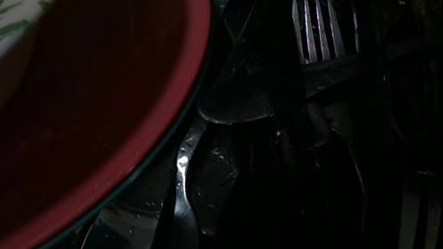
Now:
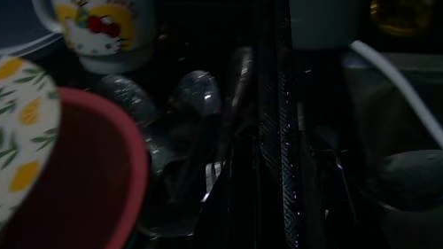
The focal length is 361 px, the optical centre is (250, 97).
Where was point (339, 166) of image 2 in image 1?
on the gripper
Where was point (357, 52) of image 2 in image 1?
out of view
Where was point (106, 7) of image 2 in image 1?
out of view
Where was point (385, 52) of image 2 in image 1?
out of view
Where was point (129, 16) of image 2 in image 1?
out of view
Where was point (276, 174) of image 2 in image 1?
on the gripper
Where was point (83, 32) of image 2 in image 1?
out of view
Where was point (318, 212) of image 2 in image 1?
on the gripper
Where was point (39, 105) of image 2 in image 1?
out of view
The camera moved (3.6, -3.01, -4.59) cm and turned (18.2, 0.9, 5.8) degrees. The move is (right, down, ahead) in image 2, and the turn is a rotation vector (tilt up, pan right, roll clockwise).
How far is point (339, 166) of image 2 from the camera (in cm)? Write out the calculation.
In image 1: it moves with the camera, so can't triangulate
Depth by eye ≈ 8.2 cm
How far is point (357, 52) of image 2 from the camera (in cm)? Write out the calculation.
In image 1: out of view, so can't triangulate
Depth by eye ≈ 38.5 cm
